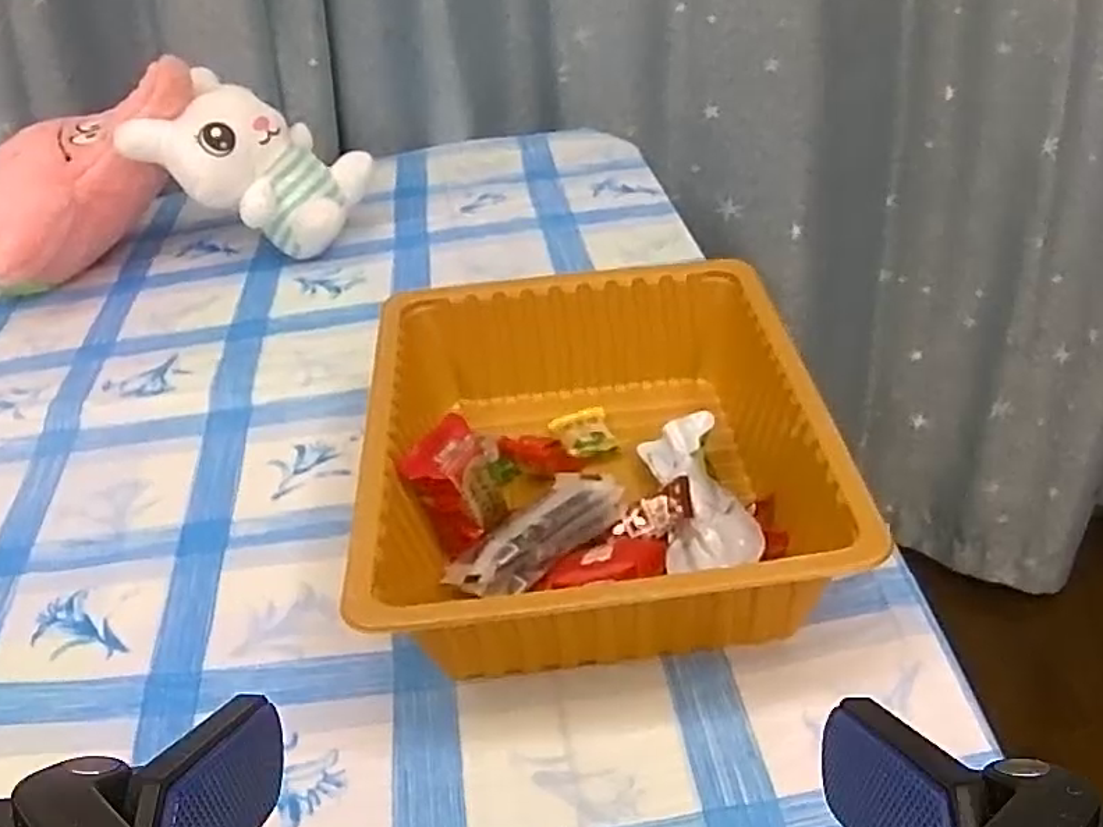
Input: Working left-to-right across the frame, which of the pink plush near column 56, row 201 and the white bunny plush near column 234, row 156 gets handled last, the white bunny plush near column 234, row 156 or the pink plush near column 56, row 201?
Output: the white bunny plush
Input: If the image were flipped so that left becomes right, which side of the white bunny plush near column 234, row 156 would the pink plush near column 56, row 201 be on, left or right?
Output: right
